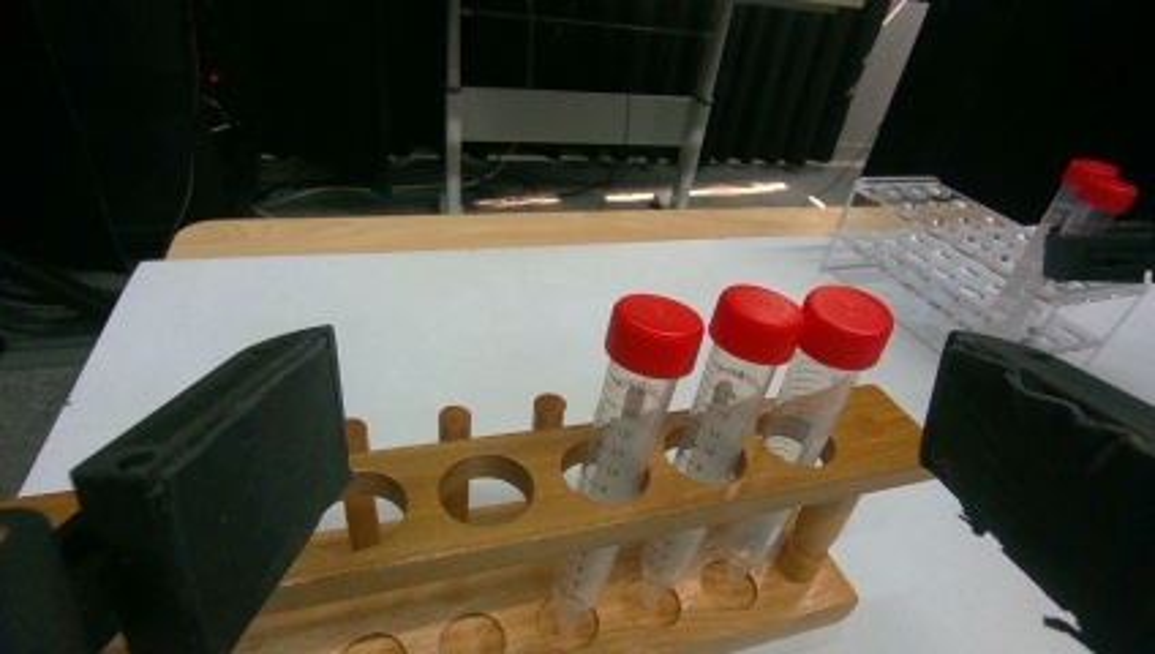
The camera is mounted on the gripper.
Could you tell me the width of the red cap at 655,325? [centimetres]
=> 1.9
